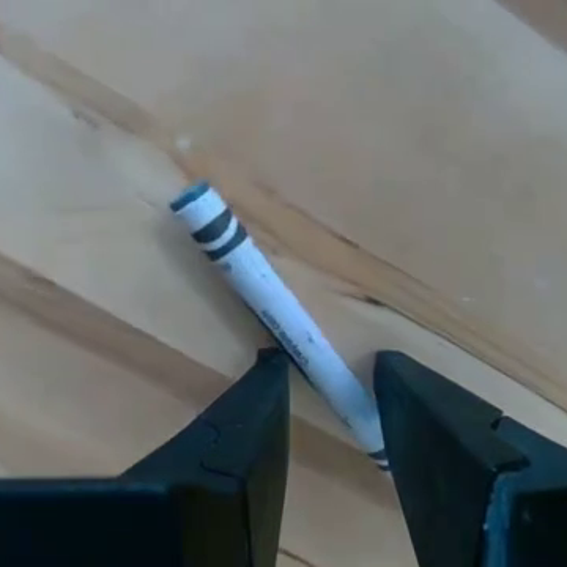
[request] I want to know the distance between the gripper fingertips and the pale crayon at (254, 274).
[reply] approximately 29 mm
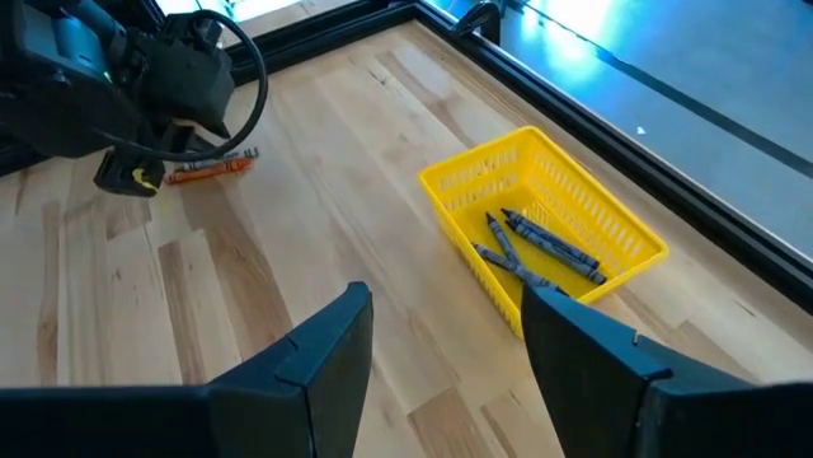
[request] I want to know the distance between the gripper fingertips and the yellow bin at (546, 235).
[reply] approximately 248 mm
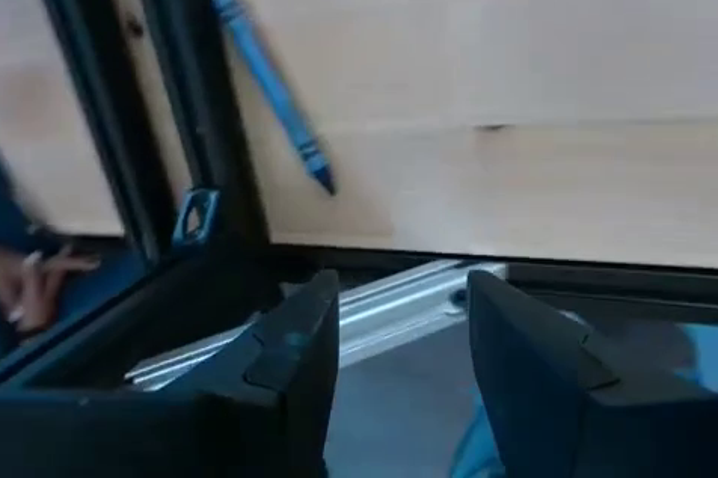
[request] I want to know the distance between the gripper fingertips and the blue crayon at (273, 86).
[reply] approximately 120 mm
